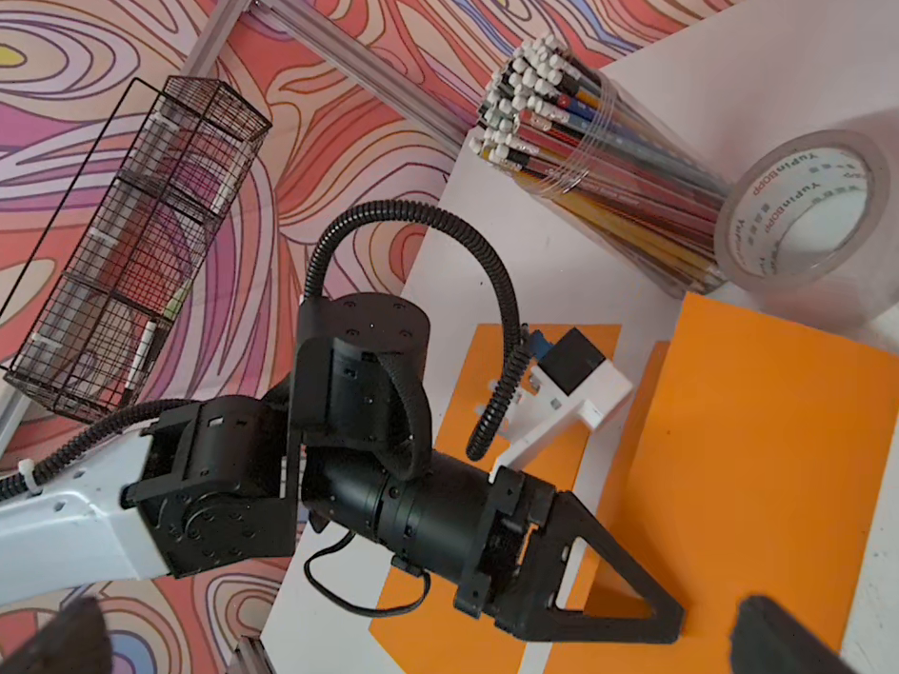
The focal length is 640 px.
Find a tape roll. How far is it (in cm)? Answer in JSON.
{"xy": [832, 282], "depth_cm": 33.2}
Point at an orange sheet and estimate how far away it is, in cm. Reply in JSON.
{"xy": [743, 496], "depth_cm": 31.8}
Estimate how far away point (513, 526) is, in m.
0.33
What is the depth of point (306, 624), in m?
0.71
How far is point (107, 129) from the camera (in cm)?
79.4
